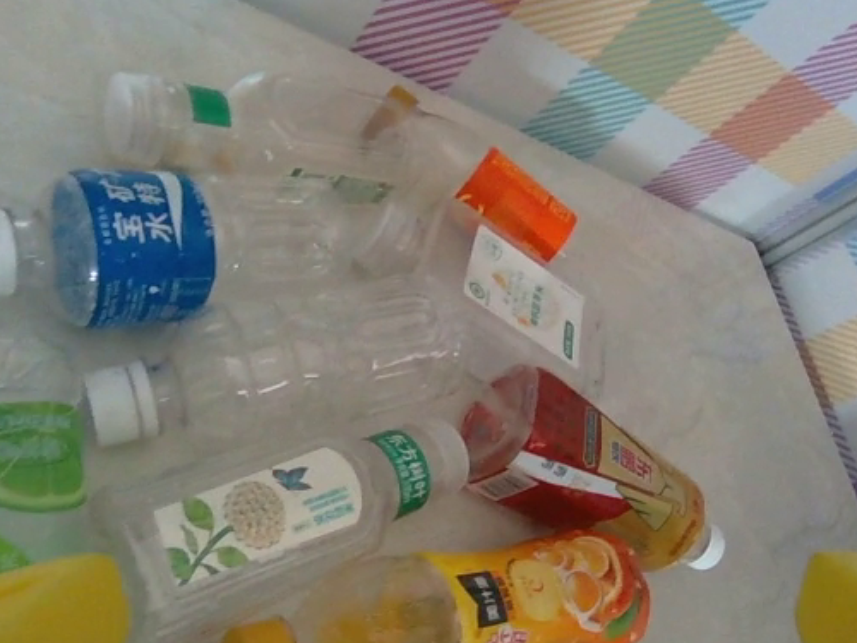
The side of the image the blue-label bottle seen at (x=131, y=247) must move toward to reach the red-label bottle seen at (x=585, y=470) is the right.
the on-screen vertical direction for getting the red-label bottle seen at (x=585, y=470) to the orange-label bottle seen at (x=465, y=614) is down
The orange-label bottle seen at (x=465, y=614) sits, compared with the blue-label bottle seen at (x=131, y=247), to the right in the photo.
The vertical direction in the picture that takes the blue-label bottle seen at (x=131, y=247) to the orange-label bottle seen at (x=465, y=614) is down.
